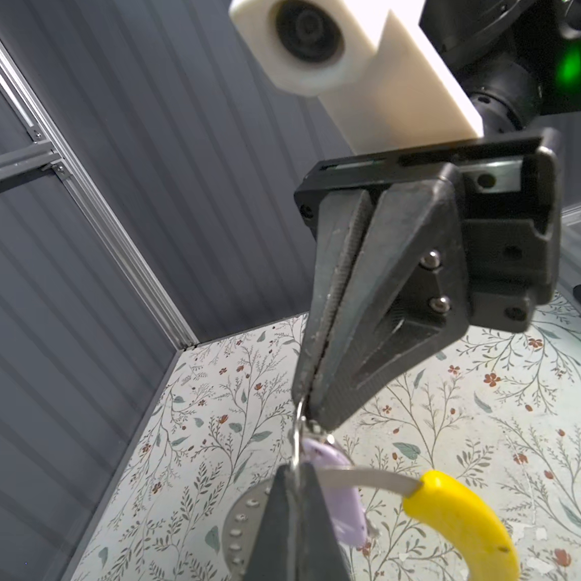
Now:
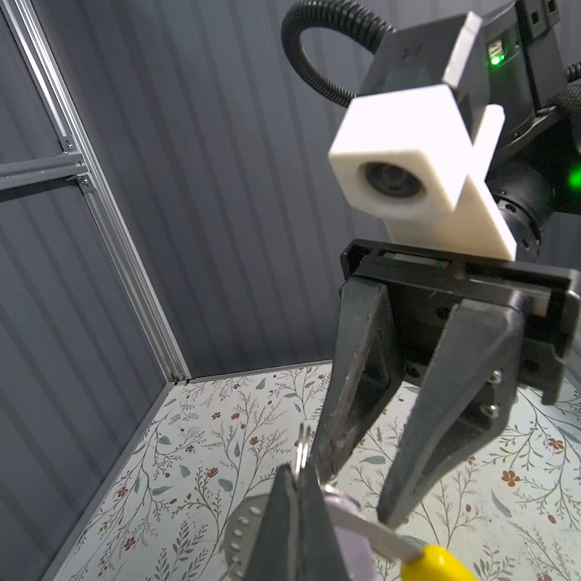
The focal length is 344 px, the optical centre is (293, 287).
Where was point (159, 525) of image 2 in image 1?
[181, 469]
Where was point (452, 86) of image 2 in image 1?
moved
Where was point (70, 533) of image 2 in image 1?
[106, 489]
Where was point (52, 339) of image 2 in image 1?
[57, 322]
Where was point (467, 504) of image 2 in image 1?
[452, 408]
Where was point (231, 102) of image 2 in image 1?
[185, 61]
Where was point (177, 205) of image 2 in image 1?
[153, 177]
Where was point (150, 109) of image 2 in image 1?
[108, 84]
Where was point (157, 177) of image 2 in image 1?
[129, 153]
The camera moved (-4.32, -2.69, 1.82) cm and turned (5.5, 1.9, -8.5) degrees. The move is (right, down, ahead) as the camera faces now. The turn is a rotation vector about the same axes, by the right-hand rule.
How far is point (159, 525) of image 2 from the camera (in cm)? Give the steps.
Match in image 1: (181, 469)
Lens distortion: small, but non-square pixels can throw off triangulation
Depth ~ 46.5 cm
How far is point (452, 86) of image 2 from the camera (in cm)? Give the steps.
Match in image 1: it moved, so can't triangulate
Depth ~ 8.5 cm
